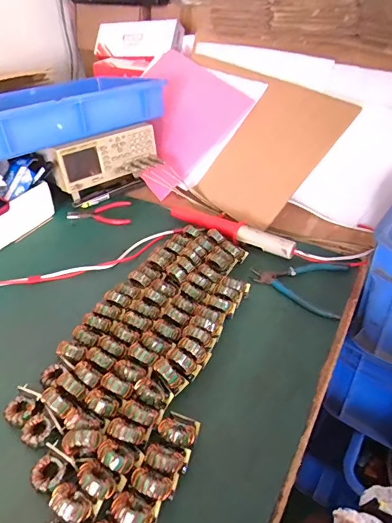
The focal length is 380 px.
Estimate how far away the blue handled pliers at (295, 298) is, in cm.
59.6
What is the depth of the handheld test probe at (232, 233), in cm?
69.6
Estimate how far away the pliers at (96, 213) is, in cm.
75.8
